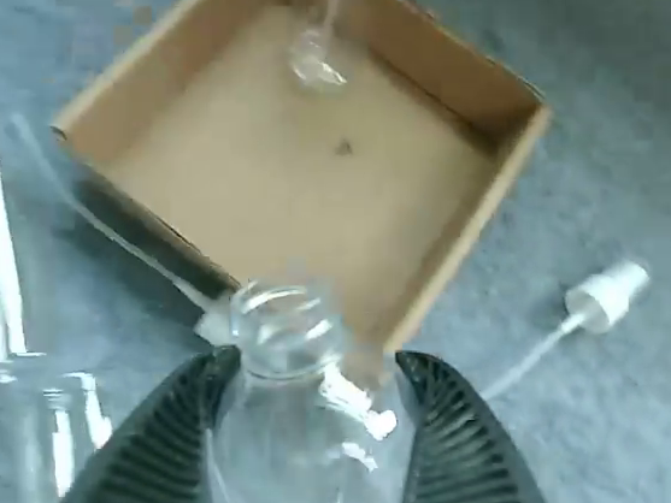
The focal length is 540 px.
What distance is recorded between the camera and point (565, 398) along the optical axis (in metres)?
0.250

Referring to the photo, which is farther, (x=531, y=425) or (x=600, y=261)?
(x=600, y=261)

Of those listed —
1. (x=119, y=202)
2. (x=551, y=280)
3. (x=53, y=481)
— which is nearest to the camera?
(x=53, y=481)

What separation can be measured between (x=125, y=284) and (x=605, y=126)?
26.5cm

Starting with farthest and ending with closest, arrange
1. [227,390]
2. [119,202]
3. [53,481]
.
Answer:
[119,202]
[53,481]
[227,390]

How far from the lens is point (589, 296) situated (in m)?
0.256

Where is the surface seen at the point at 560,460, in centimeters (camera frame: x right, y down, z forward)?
(10.0, 9.3, 24.0)

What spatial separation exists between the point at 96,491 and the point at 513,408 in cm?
20.5

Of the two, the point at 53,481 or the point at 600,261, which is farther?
the point at 600,261

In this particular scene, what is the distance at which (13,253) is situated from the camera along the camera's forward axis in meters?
0.230

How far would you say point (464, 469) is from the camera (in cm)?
8.7

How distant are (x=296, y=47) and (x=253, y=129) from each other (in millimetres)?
54

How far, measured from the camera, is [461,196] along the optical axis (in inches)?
10.83

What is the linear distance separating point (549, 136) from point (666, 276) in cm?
9.5

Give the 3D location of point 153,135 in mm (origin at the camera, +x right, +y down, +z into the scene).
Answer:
(-85, -54, 255)

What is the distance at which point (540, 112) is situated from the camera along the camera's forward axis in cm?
25.4

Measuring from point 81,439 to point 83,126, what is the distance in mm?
122

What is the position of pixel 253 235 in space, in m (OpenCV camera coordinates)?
(-0.037, -0.007, 0.249)

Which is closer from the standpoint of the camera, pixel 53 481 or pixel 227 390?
pixel 227 390

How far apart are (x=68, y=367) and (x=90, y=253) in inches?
1.91

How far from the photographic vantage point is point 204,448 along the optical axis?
9.4 centimetres

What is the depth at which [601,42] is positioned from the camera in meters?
0.325

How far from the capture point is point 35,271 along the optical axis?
0.751 feet
